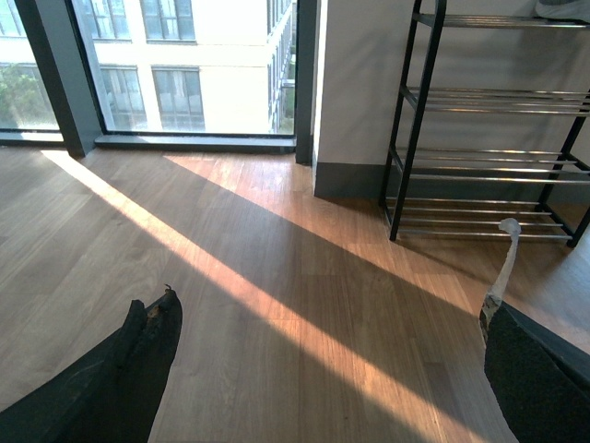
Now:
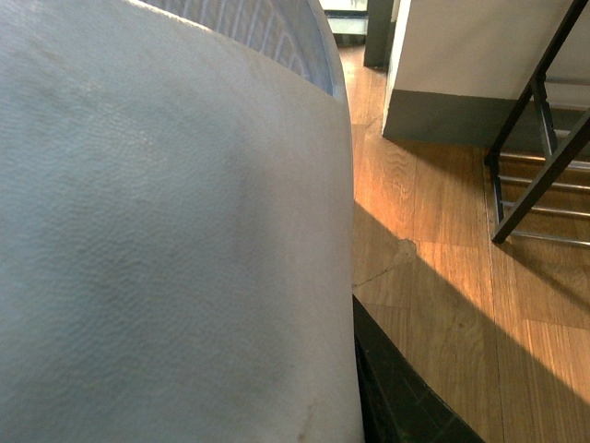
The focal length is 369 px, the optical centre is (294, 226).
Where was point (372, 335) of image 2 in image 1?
on the gripper
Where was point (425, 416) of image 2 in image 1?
on the gripper
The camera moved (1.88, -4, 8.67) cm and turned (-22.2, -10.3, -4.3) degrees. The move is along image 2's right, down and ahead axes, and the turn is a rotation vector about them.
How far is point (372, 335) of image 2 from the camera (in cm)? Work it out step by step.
In image 1: it moves with the camera, so can't triangulate
Depth ≈ 7.7 cm
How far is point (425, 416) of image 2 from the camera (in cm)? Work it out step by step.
In image 1: it moves with the camera, so can't triangulate
Depth ≈ 6.0 cm
